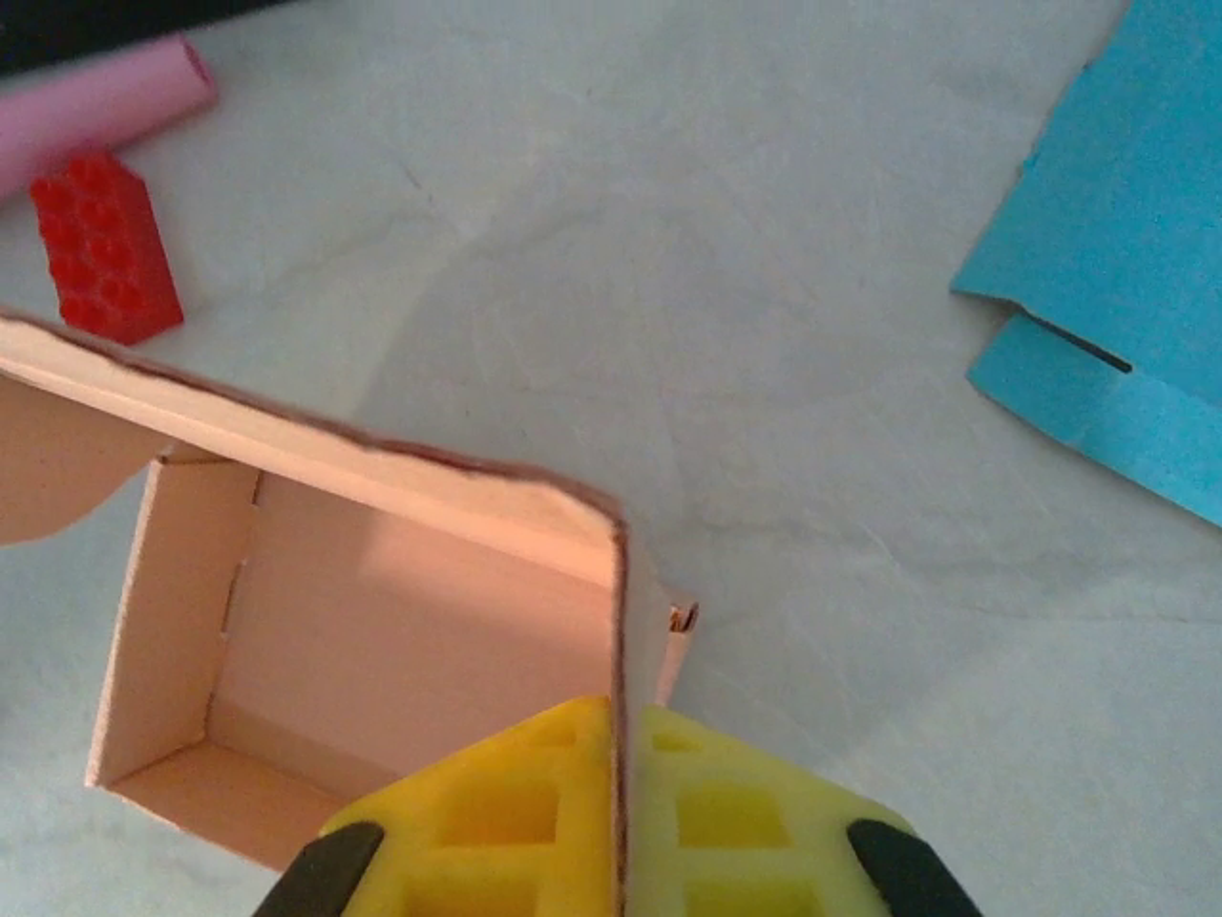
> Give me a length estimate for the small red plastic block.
My estimate is 6.6 cm.
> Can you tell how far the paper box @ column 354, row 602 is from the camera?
22.5 cm from the camera.
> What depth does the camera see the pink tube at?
The pink tube sits about 26.7 cm away.
